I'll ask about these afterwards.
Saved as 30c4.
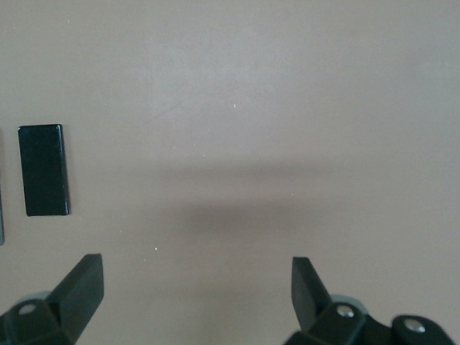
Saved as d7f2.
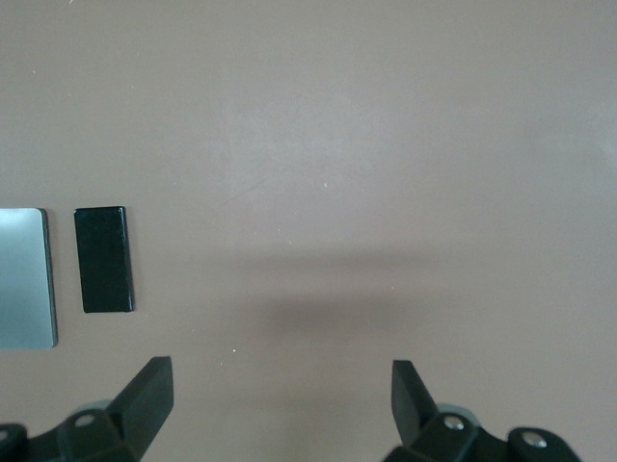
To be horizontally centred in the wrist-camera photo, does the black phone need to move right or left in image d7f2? right
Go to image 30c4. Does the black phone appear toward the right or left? left
